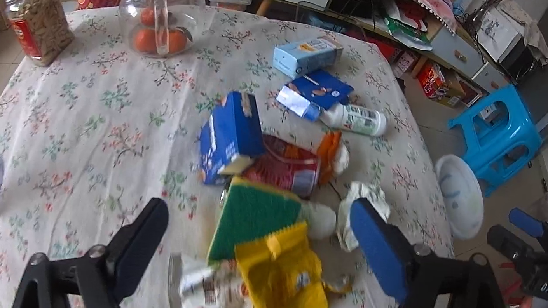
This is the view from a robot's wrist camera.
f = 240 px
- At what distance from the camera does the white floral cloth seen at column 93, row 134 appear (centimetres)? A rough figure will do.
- 23 centimetres
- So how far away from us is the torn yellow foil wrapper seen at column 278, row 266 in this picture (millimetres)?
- 159 millimetres
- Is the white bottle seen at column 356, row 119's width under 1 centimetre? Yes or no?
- No
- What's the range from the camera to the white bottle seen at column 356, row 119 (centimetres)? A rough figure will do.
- 30 centimetres
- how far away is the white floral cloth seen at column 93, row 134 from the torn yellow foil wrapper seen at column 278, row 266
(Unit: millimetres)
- 245 millimetres
